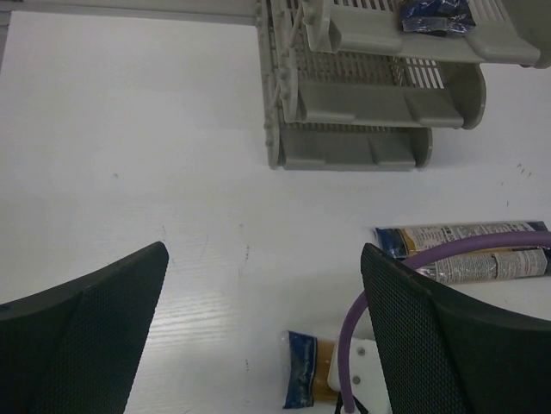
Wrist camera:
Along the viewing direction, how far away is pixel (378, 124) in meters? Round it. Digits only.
0.40
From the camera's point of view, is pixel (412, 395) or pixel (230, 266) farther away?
pixel (230, 266)
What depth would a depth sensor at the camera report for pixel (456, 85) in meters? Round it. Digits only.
0.43
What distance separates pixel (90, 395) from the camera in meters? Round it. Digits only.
0.09
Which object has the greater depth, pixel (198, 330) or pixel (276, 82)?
pixel (276, 82)
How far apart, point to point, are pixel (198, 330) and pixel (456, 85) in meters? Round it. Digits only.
0.44
